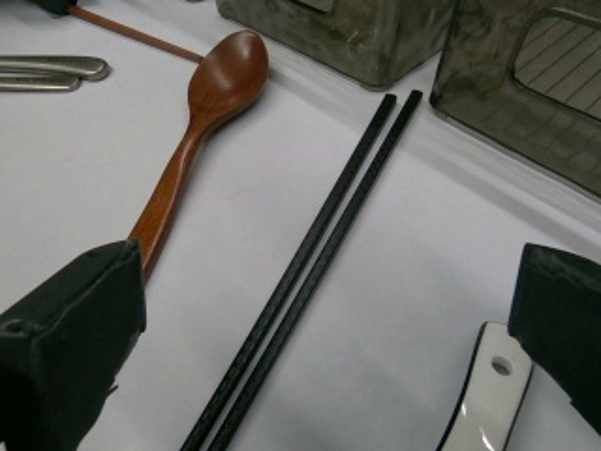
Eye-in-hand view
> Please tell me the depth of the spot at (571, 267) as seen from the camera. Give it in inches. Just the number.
3.1
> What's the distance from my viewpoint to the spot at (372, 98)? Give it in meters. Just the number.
0.222
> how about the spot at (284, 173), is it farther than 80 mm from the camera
yes
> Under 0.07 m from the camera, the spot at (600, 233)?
no
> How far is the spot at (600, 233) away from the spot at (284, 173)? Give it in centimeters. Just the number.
13.1
